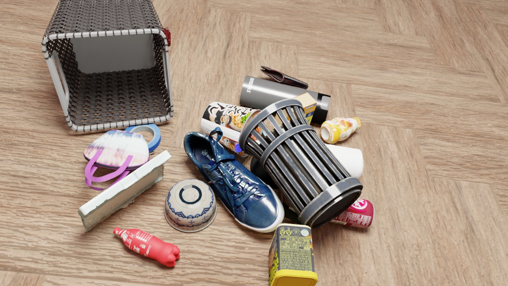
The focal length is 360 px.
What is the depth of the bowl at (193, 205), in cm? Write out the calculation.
Endpoints: (190, 178), (190, 232)
Physical size ≈ 11.5 cm
Size in the image = 232 - 178 = 54 px
Depth = focal length * physical size / size in the image = 360 * 11.5 / 54 = 76.7 cm
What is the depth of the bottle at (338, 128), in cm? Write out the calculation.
Endpoints: (320, 135), (360, 122)
Physical size ≈ 11.3 cm
Size in the image = sqrt((360 - 320)^2 + (135 - 122)^2) = 42 px
Depth = focal length * physical size / size in the image = 360 * 11.3 / 42 = 96.9 cm
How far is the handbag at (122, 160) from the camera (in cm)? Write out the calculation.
Endpoints: (85, 182), (146, 141)
Physical size ≈ 15.8 cm
Size in the image = sqrt((146 - 85)^2 + (182 - 141)^2) = 73 px
Depth = focal length * physical size / size in the image = 360 * 15.8 / 73 = 77.9 cm
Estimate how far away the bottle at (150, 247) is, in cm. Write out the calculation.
Endpoints: (113, 228), (178, 259)
Physical size ≈ 14.1 cm
Size in the image = sqrt((178 - 113)^2 + (259 - 228)^2) = 72 px
Depth = focal length * physical size / size in the image = 360 * 14.1 / 72 = 70.5 cm
